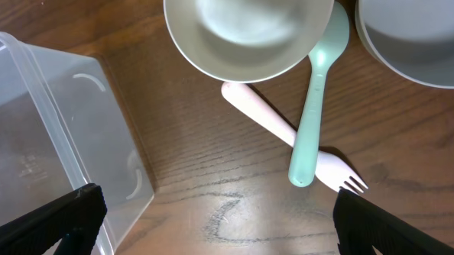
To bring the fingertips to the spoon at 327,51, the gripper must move 9 cm right, 4 cm up and 14 cm forward.
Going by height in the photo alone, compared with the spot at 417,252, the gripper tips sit higher.
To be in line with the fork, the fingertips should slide 10 cm right.
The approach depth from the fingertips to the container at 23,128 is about 18 cm.
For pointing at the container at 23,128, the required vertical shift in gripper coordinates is down.
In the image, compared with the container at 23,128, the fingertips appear lower.
